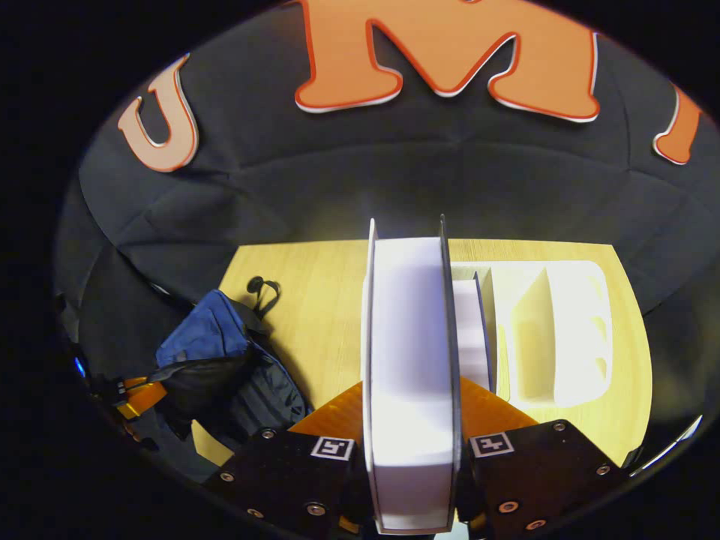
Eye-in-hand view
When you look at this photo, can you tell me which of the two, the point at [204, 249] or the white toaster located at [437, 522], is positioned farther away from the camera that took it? can't see any white toaster
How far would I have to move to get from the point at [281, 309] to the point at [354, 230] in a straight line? 264 millimeters
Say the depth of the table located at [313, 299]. 522 millimeters
